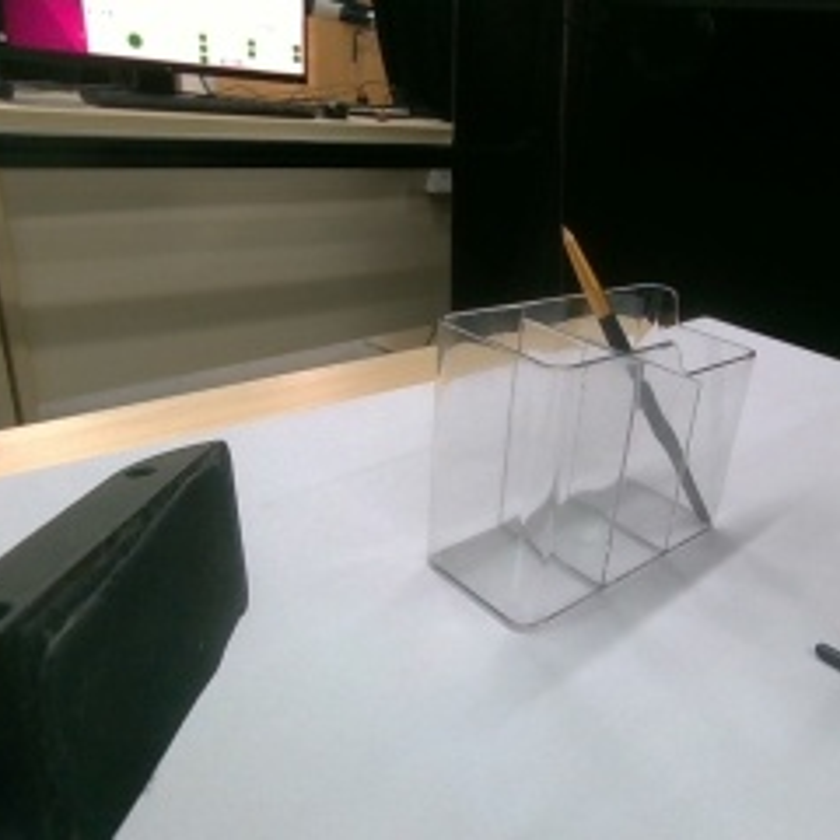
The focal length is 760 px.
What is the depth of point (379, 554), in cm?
30.5
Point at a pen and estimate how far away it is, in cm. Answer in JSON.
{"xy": [596, 295], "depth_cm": 31.3}
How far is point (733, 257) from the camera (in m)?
1.36
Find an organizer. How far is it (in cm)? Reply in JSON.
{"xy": [586, 428], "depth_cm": 24.9}
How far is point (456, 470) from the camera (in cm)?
27.4
